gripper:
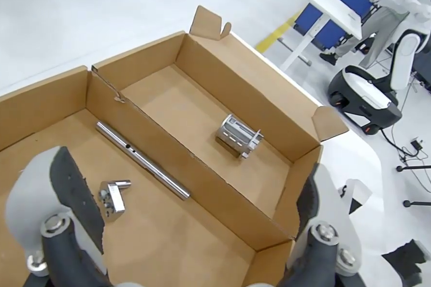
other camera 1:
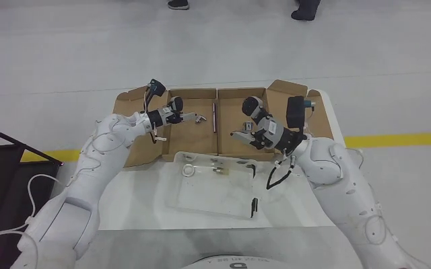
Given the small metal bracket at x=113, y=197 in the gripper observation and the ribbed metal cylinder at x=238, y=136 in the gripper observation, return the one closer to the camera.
the small metal bracket
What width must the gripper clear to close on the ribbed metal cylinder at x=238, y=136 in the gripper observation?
4.2 centimeters
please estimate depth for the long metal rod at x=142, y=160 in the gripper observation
29.5 centimeters
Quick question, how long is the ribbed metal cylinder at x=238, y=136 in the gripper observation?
6.4 centimeters
